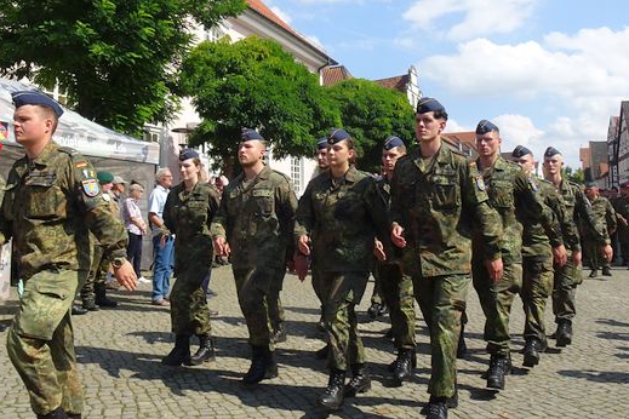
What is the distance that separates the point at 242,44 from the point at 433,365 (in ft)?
67.3

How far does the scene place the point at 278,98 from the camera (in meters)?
20.8

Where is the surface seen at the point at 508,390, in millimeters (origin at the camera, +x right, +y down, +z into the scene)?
(1517, 1416, 4961)

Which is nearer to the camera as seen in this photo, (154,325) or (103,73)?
(154,325)

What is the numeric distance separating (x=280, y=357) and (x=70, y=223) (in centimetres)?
300

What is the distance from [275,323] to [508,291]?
2010 mm

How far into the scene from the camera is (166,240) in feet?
30.1

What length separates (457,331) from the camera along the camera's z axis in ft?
13.4

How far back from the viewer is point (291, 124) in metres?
21.1

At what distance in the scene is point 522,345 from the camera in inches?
260

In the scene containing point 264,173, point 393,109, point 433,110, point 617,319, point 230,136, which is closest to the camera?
point 433,110

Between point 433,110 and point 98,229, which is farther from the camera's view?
point 433,110

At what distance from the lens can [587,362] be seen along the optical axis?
5944 millimetres

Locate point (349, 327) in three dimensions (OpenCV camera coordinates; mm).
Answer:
(251, 845, 4505)

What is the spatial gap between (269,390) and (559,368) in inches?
105

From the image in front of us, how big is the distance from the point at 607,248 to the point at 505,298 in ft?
10.2

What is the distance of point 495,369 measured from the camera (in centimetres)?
497

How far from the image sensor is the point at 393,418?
13.9 ft

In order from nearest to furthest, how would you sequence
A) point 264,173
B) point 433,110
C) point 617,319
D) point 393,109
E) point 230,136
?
point 433,110
point 264,173
point 617,319
point 230,136
point 393,109

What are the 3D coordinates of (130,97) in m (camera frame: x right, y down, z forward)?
(-4.43, -2.70, 14.81)

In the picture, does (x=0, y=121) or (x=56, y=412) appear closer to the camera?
(x=56, y=412)

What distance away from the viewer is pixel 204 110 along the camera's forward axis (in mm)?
20724

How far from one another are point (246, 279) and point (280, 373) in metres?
0.99
